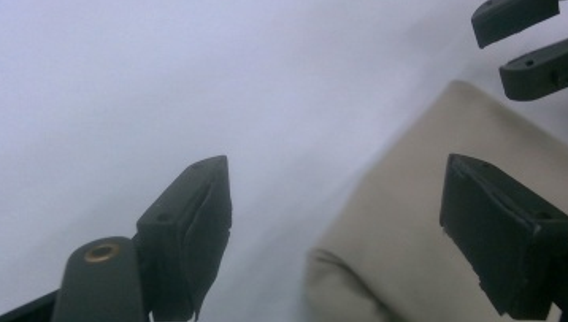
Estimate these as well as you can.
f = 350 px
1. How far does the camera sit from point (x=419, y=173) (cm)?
17.9 centimeters
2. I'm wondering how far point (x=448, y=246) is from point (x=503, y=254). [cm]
9.6 centimeters
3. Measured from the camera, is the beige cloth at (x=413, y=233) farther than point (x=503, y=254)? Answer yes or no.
yes
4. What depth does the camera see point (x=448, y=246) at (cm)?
16.0 centimeters
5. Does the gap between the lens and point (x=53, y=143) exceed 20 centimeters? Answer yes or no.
no
